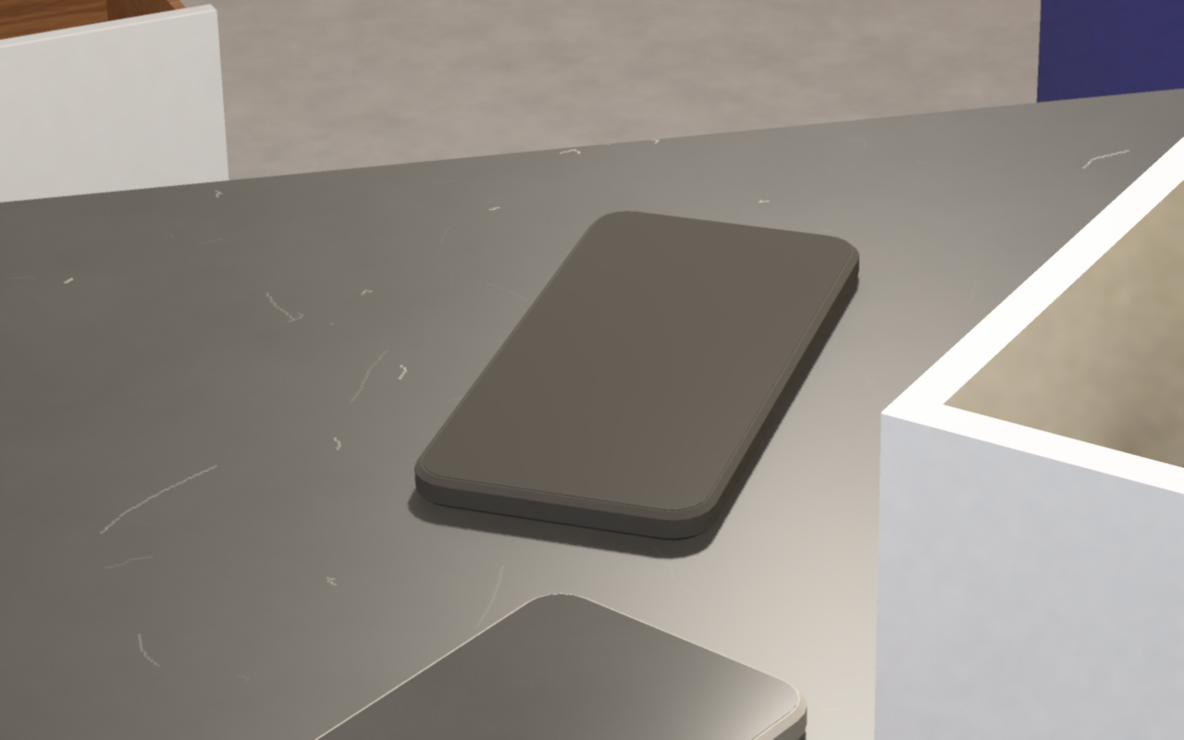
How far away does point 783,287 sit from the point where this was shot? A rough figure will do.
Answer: Roughly 0.99 m.
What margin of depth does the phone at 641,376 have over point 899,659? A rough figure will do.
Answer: Roughly 0.33 m.
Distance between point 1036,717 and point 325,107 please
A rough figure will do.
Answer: Roughly 2.56 m.
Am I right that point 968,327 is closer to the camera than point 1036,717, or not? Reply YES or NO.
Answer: NO.
